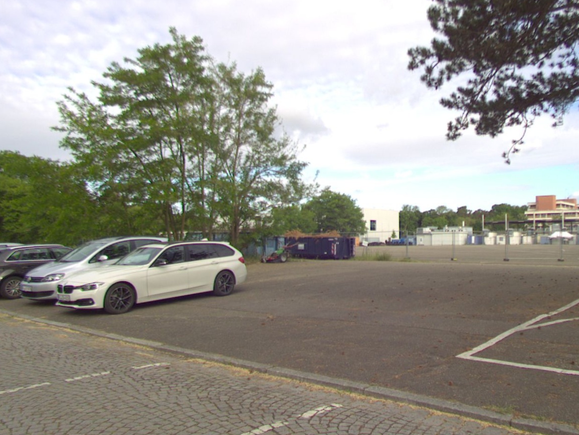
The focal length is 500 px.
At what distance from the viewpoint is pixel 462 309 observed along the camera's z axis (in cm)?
963

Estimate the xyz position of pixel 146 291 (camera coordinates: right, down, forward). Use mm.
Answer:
(-3136, 1621, 11554)

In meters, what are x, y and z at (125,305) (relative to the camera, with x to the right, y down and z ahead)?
(-3.47, 1.84, 11.16)

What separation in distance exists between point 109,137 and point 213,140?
396 centimetres

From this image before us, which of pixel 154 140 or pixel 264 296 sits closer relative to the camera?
pixel 264 296

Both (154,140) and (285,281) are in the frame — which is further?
(154,140)

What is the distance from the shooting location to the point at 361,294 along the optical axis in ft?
40.6

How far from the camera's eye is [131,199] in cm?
2403

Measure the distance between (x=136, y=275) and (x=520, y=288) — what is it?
30.2 ft

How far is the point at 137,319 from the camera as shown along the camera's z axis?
34.3 ft

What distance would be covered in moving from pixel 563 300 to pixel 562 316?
6.59 feet

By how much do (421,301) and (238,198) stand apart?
49.0 ft

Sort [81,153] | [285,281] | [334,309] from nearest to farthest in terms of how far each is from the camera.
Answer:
[334,309] → [285,281] → [81,153]

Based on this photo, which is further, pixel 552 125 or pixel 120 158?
pixel 120 158

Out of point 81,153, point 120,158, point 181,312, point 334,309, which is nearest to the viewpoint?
point 334,309

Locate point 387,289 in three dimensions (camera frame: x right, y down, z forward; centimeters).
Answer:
(266, 190, 1316)

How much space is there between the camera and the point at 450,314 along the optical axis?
9.12 m

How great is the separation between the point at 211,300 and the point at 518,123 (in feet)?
28.7

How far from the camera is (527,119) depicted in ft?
36.9

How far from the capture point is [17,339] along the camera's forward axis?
880cm

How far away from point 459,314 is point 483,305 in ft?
4.24

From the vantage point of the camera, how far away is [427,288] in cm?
1285

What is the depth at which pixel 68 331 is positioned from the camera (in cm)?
978
